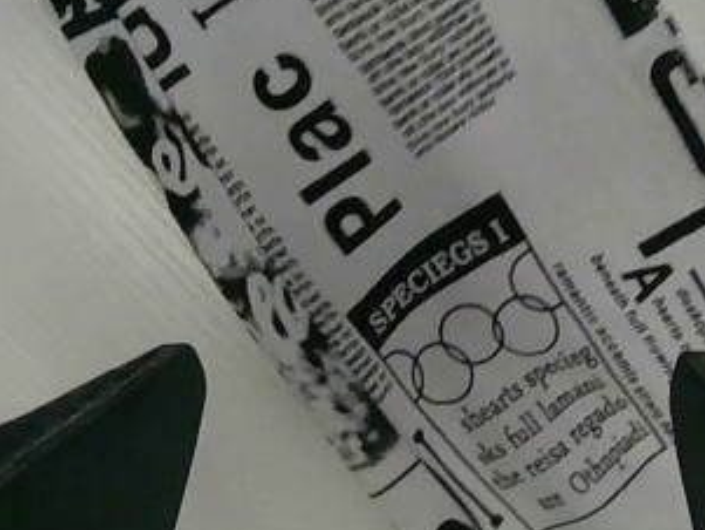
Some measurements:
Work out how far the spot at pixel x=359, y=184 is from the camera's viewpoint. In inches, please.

10.2 inches from the camera.

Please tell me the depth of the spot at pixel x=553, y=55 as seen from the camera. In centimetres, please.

Its depth is about 24.7 centimetres.

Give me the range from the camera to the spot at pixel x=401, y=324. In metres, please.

About 0.267 metres from the camera.

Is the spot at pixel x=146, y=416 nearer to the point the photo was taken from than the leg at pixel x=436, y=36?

Yes

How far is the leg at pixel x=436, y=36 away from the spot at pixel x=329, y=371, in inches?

The distance is about 4.0 inches.

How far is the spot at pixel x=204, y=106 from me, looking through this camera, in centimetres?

About 25.6 centimetres from the camera.

